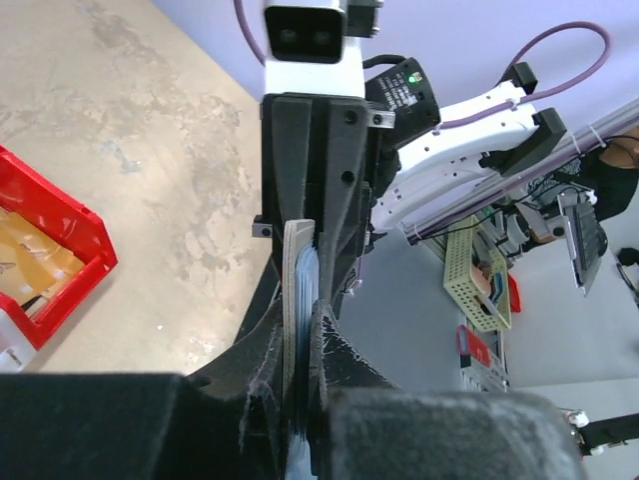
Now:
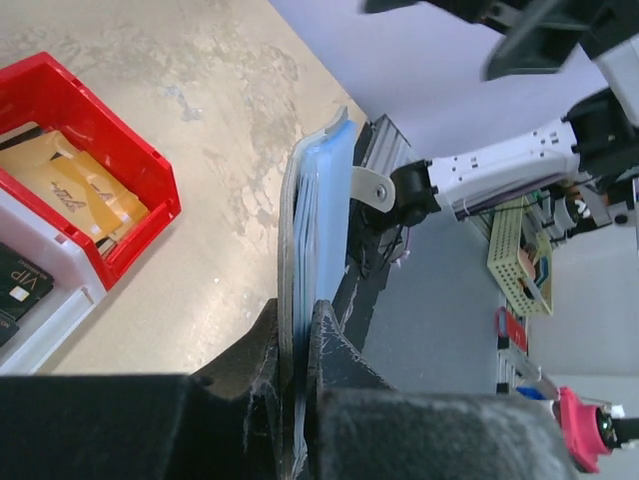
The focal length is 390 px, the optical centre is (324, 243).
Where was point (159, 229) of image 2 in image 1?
[94, 282]
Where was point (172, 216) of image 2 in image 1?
[108, 268]
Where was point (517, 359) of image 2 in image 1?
[481, 376]
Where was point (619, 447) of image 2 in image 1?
[589, 454]
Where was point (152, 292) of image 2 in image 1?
[90, 346]
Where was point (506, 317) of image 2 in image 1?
[466, 335]
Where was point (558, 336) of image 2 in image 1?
[533, 347]
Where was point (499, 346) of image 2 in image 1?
[462, 365]
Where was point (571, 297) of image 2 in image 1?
[541, 308]
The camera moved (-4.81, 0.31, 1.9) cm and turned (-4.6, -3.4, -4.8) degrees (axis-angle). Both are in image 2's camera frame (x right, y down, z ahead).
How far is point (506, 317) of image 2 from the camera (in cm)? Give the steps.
Match in image 1: (466, 335)
Lens distortion: small
Without the rotation = (466, 335) rotated by (4.6, 3.4, 4.8) degrees = (483, 317)
Shift in x = 483 - 506 = -23 px
Pixels from centre = 483 - 324 = 159 px
Depth = (focal length × move right - pixels from centre × move ahead) / shift = (390 × (-4.81) - 159 × 1.9) / (-23) = (-1875.9 - 302.1) / (-23) = -2178 / (-23) = 94.7 cm
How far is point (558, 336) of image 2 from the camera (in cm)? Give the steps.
Match in image 1: (533, 347)
Lens distortion: small
Without the rotation = (533, 347) rotated by (4.6, 3.4, 4.8) degrees = (551, 335)
Shift in x = 551 - 558 = -7 px, too small to triangulate
Depth ≈ 284.9 cm
